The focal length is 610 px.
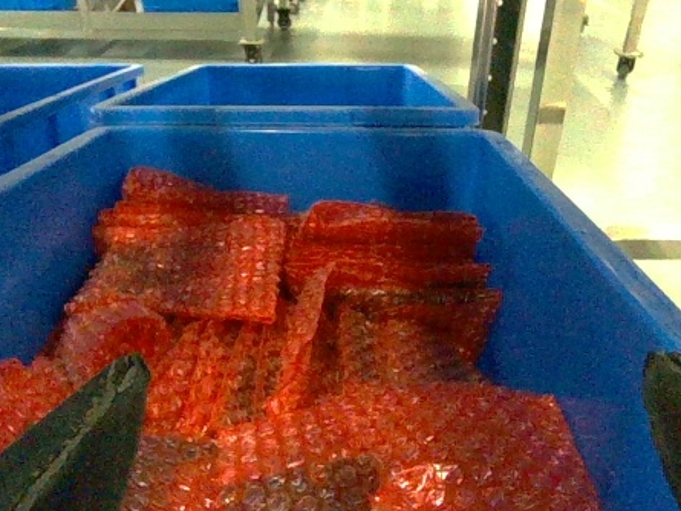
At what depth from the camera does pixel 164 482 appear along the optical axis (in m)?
0.254

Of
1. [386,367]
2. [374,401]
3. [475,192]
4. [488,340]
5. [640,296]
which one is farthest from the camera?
[475,192]

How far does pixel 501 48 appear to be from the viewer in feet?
2.502

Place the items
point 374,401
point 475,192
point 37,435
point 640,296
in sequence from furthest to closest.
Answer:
point 475,192
point 374,401
point 640,296
point 37,435

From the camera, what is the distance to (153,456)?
0.264 metres

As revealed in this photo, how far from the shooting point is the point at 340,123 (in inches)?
21.28

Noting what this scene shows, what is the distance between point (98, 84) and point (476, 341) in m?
0.598

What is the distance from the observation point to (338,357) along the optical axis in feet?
1.203

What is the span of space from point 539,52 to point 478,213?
1.269ft

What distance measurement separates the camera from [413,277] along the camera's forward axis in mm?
444

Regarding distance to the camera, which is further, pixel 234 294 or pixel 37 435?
pixel 234 294

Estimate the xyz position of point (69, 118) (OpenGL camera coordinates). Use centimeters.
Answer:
(-31.0, 15.7, -69.8)

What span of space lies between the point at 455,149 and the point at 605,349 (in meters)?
0.302

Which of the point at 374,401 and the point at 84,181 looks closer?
the point at 374,401

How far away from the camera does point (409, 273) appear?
443mm

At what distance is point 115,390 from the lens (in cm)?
8.7

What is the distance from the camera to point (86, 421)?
8.1 centimetres

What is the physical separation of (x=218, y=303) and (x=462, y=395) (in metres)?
0.163

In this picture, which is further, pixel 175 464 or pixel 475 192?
pixel 475 192

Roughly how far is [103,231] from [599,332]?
363mm

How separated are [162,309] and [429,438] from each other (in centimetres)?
19.0

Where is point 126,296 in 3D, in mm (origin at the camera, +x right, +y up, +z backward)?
(-137, -26, -395)

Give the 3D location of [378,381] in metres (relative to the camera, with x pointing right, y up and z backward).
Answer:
(0.022, -0.072, -0.354)
